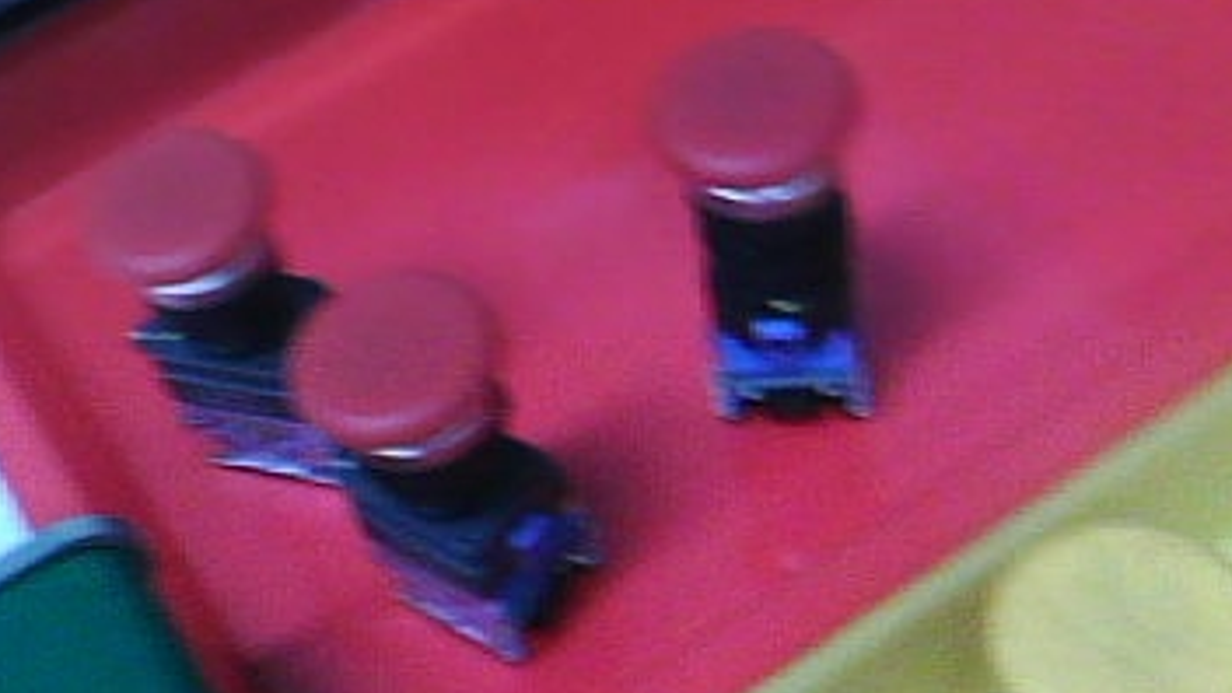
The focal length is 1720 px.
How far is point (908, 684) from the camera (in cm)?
30.5
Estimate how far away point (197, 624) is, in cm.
35.4
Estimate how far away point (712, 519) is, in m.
0.350
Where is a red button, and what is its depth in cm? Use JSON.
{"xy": [757, 106], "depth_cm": 30.4}
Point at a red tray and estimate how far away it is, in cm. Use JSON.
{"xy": [1177, 36], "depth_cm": 39.6}
